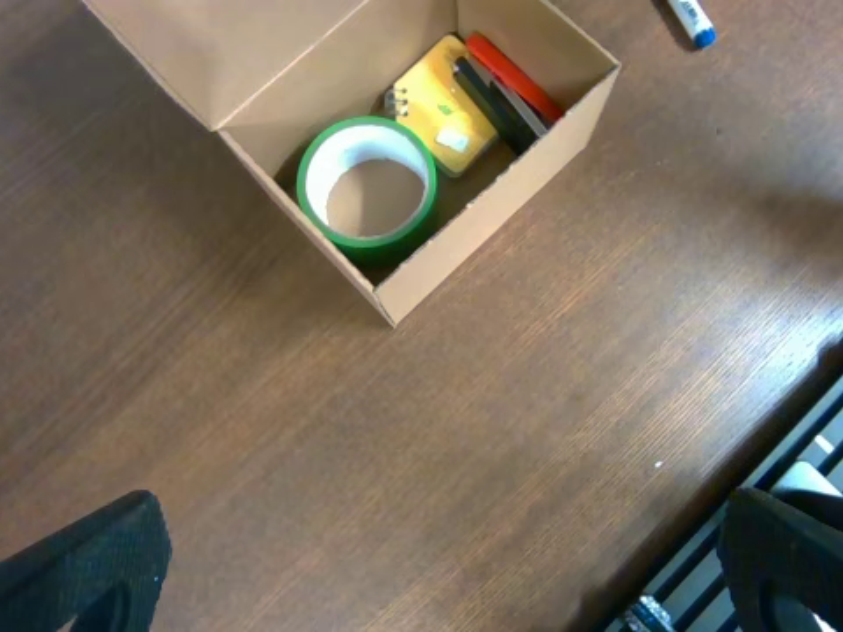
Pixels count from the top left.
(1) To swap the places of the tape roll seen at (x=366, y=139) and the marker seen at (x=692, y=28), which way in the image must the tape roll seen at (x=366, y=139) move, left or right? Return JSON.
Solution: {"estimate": "right"}
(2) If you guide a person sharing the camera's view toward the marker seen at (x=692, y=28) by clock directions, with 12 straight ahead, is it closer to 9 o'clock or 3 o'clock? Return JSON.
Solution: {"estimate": "3 o'clock"}
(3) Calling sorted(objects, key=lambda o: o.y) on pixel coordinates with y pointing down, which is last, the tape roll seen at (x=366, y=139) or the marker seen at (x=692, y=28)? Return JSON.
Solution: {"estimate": "the tape roll"}
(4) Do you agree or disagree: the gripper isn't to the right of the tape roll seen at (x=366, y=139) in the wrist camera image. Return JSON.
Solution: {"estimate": "disagree"}
